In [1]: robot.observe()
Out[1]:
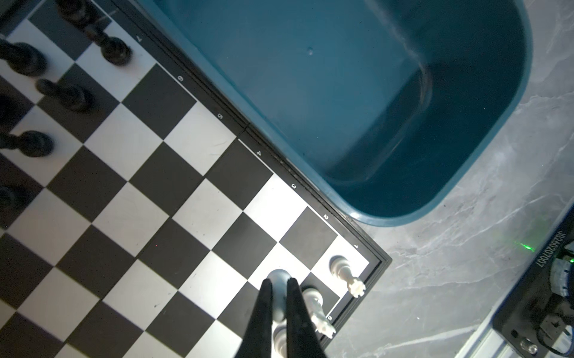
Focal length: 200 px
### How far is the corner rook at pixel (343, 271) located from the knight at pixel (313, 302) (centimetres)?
~3.1 cm

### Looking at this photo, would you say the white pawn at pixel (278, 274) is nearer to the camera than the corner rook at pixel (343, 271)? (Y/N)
Y

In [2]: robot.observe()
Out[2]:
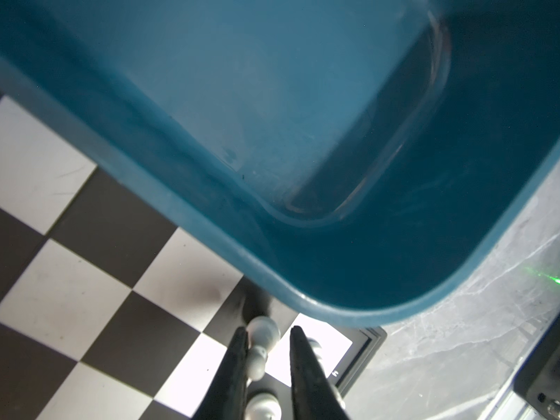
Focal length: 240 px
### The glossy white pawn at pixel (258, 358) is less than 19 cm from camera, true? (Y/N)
Y

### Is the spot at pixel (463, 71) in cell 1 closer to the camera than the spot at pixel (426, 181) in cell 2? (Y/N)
N

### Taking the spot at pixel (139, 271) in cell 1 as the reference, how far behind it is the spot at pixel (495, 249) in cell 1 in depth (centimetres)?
~6.6 cm

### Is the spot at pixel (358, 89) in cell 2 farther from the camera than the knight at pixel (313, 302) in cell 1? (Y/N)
N

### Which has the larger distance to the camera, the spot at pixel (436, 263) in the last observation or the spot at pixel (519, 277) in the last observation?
the spot at pixel (519, 277) in the last observation

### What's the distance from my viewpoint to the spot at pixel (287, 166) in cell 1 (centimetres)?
~15.2 cm

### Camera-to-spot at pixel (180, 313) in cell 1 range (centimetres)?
~14.8 cm

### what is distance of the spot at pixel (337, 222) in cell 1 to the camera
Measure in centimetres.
~16.1 cm

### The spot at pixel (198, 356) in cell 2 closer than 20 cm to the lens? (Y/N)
Y

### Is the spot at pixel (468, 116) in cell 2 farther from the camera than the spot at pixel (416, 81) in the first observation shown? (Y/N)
N

